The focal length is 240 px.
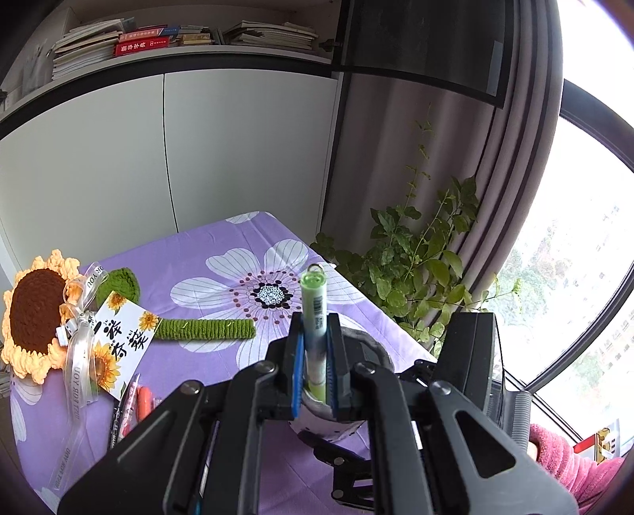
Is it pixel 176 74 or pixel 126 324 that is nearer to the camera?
pixel 126 324

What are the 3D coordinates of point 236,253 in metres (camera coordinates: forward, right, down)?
(0.376, -0.132, -0.009)

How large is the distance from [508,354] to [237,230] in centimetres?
135.5

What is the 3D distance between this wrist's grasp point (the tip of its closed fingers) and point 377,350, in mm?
60

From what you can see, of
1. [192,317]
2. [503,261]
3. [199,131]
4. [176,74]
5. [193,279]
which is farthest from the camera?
[503,261]

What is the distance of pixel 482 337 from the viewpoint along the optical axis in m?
0.101

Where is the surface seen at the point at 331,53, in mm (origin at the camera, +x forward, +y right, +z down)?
(576, 42, -662)

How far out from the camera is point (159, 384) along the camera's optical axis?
190mm

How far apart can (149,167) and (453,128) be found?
781 mm

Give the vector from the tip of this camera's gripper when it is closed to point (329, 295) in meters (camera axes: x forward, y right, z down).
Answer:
(0.203, 0.016, 0.015)

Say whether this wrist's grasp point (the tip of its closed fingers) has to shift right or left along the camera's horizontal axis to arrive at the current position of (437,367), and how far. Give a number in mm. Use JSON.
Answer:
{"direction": "right", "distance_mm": 55}

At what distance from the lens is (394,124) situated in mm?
635

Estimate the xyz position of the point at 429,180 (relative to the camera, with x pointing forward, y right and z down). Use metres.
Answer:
(0.606, 0.309, -0.218)

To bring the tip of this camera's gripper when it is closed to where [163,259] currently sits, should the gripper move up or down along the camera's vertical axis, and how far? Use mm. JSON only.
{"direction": "up", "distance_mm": 34}

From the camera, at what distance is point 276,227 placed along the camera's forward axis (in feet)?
1.475

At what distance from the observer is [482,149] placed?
48.0cm

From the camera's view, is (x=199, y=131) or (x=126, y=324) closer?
(x=126, y=324)

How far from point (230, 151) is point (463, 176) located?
0.628m

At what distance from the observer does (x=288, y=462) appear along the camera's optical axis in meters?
0.159

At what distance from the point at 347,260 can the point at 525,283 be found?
125.0 cm

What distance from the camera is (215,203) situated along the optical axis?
2.070 ft

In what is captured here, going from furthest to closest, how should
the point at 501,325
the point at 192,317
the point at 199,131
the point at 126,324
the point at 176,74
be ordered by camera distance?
1. the point at 501,325
2. the point at 199,131
3. the point at 176,74
4. the point at 192,317
5. the point at 126,324

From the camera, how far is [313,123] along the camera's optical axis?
68.2cm

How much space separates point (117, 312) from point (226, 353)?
14.2cm

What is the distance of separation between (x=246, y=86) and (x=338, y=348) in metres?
0.638

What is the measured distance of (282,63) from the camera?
1.682 feet
